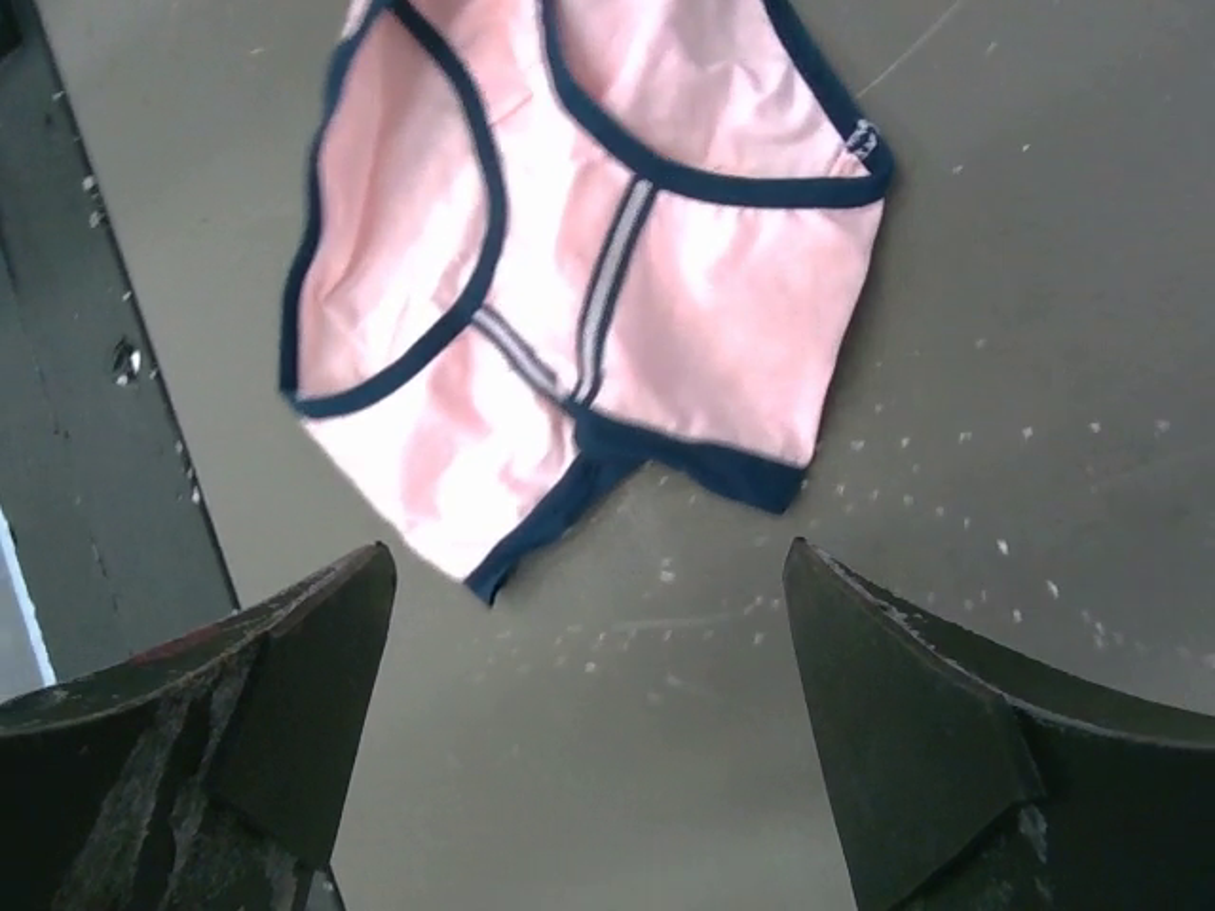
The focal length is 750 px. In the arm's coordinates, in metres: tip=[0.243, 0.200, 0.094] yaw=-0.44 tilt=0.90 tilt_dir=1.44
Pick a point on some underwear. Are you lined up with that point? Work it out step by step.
Underwear: pixel (579, 266)
Spot straight below the gripper: (690, 520)
Gap right in the image ≈ -0.029 m
Gap up in the image ≈ 0.075 m
Image right, in the arm's axes = (cos(yaw), sin(yaw)) = (cos(-0.44), sin(-0.44)) = (0.905, -0.426)
Image up, in the arm's axes = (-sin(yaw), cos(yaw)) = (0.426, 0.905)
Move = gap right × image right + gap up × image up = -0.029 × (0.905, -0.426) + 0.075 × (0.426, 0.905) = (0.006, 0.080) m
New position = tip + move = (0.243, 0.200) + (0.006, 0.080) = (0.249, 0.280) m
Distance to move = √(0.006² + 0.080²) = 0.080 m
Lined up (within 0.02 m)? 0.080 ≥ 0.02, so no
